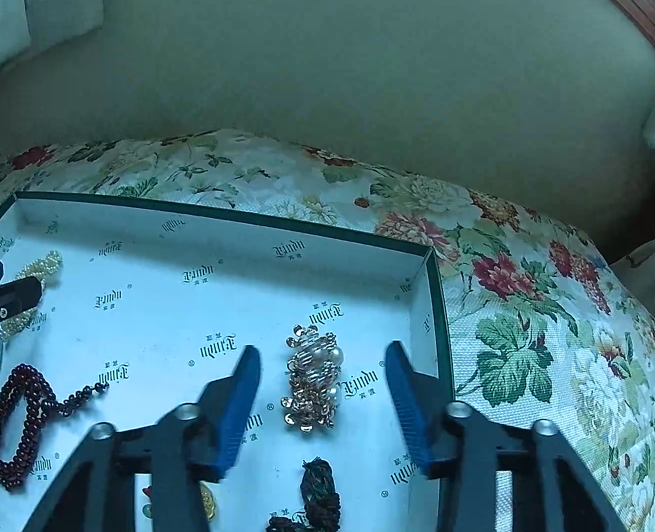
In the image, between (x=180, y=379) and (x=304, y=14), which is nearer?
(x=180, y=379)

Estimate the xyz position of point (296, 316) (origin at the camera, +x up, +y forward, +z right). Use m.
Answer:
(-0.027, 0.161, -0.016)

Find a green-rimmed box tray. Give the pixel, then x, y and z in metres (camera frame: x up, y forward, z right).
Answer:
(219,216), at (0.027, 0.158, -0.058)

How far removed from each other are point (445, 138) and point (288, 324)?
32.4 cm

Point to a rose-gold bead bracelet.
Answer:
(314, 381)

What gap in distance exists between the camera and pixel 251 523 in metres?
0.09

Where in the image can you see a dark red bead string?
(19, 421)

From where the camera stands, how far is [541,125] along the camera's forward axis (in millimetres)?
311

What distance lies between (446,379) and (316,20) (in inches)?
13.85

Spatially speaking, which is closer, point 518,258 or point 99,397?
point 99,397

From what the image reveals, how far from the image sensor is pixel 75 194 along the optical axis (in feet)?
0.52

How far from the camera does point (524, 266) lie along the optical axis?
25.2 centimetres

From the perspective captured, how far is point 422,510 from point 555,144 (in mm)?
461

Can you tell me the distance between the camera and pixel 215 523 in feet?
0.29

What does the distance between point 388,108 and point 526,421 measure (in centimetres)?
34.5

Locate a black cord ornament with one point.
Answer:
(314, 516)

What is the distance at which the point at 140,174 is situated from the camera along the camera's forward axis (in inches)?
9.16

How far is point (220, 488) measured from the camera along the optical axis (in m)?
0.10

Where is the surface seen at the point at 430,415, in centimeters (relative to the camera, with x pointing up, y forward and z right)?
(-4.0, 7.2, 2.8)

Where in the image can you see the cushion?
(545, 331)

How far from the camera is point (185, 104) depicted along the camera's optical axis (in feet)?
1.07

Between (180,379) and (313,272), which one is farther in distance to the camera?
(313,272)
